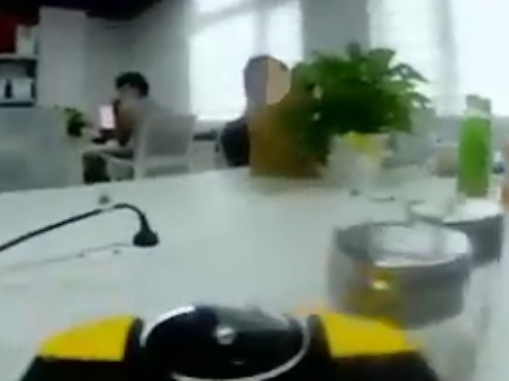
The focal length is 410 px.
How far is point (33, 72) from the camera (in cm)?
460.7
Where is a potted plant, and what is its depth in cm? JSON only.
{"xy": [358, 96], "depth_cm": 94.2}
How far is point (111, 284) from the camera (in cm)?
38.9
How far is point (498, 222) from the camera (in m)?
0.155
